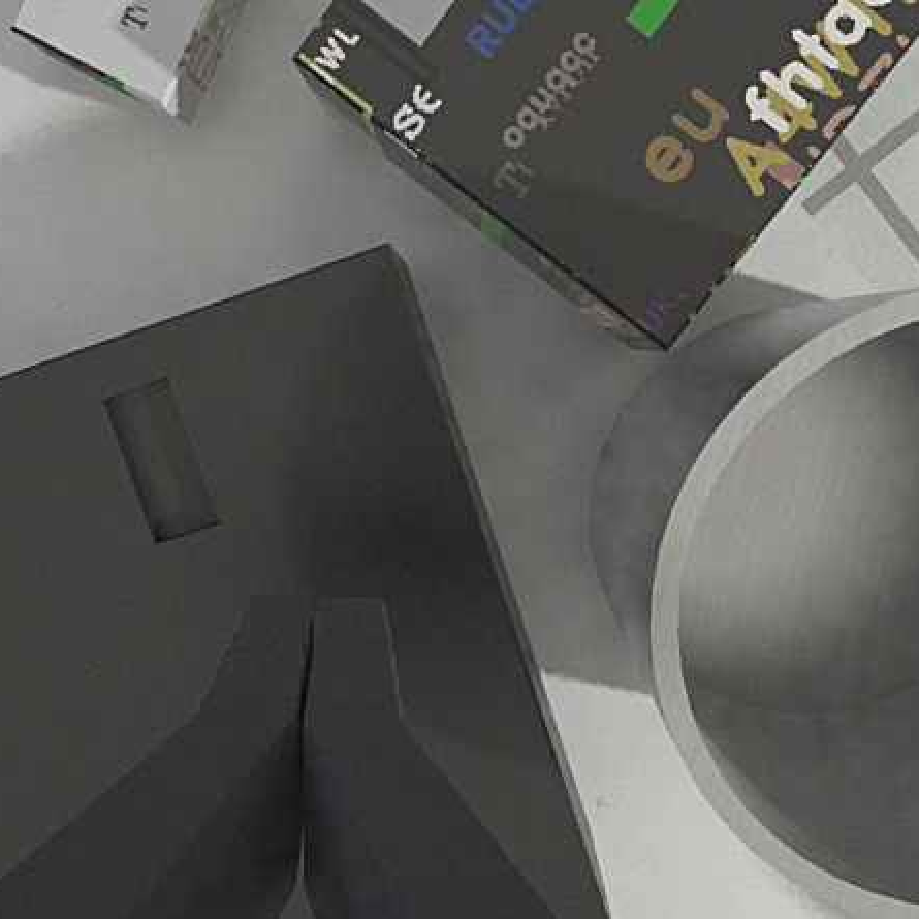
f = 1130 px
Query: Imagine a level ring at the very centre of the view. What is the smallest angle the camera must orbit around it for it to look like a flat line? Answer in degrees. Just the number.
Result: 84
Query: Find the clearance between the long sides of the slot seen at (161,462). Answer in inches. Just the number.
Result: 0.4
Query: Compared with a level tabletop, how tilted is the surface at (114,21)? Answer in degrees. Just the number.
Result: 0
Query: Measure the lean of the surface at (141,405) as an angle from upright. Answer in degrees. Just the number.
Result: 90
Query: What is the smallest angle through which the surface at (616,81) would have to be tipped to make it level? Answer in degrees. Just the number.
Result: 0
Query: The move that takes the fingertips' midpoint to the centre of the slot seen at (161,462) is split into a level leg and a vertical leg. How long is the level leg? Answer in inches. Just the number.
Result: 1.3
